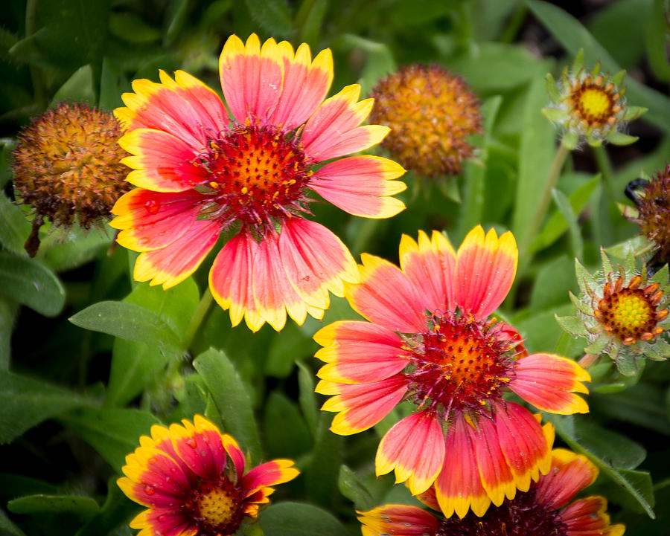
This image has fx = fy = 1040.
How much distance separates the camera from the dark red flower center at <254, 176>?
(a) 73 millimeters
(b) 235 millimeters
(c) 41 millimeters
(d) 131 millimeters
b
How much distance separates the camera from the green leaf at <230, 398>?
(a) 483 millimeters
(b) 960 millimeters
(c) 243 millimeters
c
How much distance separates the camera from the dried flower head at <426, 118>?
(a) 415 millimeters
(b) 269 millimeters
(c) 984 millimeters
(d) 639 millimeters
b
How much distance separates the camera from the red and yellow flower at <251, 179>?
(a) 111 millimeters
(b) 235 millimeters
b
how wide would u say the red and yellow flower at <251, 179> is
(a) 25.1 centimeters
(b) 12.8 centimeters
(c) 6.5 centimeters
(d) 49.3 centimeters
c
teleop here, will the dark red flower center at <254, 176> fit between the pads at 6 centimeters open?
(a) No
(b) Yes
b
